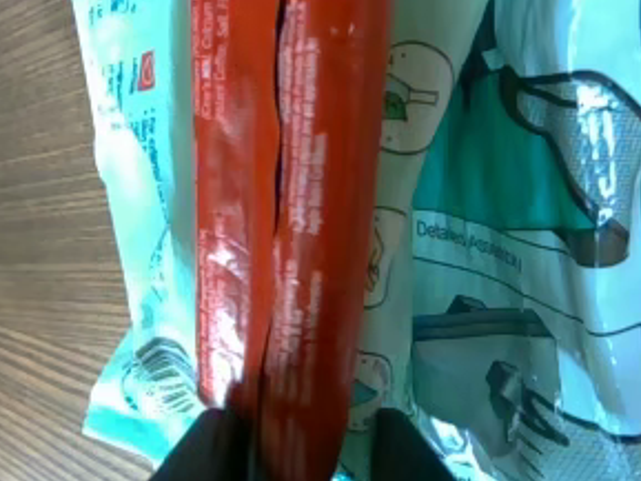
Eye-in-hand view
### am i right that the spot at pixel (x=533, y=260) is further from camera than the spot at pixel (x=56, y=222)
No.

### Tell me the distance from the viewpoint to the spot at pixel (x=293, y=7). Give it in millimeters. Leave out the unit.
66

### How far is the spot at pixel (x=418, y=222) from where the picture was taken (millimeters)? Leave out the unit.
119

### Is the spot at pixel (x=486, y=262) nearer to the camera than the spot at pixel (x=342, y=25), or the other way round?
spot at pixel (x=342, y=25)

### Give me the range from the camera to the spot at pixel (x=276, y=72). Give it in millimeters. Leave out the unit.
71

